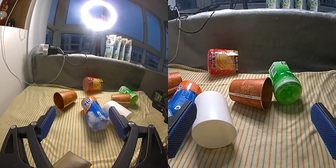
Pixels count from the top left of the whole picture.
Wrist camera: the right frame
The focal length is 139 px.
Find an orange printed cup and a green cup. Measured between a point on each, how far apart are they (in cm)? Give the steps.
Orange printed cup: at (246, 92), depth ≈ 27.9 cm
Green cup: at (285, 85), depth ≈ 28.6 cm
Gap in the image plane ≈ 8.3 cm
Depth gap = 28.6 − 27.9 = 0.7 cm
Total distance = √(gap in the image plane² + depth gap²) = √(8.3² + 0.7²) = 8.3 cm
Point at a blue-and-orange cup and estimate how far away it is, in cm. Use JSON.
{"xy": [180, 99], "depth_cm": 24.2}
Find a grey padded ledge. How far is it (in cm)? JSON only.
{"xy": [252, 34], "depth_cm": 45.4}
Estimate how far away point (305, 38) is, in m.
0.436
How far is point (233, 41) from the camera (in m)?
0.471
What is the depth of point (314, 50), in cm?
44.8
